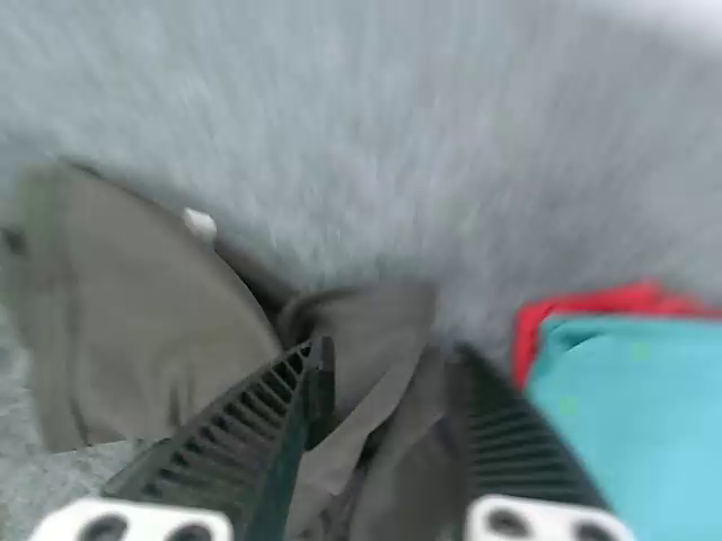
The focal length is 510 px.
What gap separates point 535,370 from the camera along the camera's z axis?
25.6 centimetres

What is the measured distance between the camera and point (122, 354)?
253mm

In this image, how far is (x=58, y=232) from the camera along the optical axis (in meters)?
0.257

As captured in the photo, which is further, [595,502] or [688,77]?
[688,77]

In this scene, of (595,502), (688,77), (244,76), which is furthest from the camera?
(688,77)

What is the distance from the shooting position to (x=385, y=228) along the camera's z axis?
0.278m

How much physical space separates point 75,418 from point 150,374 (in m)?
0.044

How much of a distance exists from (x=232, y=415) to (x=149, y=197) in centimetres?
19.9

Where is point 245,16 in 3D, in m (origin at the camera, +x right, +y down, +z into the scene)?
(-0.069, -0.139, 0.279)

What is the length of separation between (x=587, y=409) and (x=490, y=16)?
0.223 meters

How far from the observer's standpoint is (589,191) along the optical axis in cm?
29.3

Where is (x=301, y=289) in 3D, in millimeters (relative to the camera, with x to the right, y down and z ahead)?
(-37, 10, 269)

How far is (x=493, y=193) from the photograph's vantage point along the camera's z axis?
0.940 feet

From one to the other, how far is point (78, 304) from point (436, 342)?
18.4 centimetres

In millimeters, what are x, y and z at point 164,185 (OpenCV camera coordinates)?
(-108, -45, 265)

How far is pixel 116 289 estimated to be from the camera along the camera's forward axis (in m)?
0.257

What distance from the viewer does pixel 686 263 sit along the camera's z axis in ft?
0.975

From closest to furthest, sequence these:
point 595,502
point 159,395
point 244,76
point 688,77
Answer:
point 595,502 < point 159,395 < point 244,76 < point 688,77

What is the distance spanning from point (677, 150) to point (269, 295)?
0.252 meters

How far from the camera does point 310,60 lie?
0.281m

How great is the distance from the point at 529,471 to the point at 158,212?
0.760ft

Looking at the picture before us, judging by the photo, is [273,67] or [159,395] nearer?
[159,395]

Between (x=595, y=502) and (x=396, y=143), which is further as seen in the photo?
(x=396, y=143)
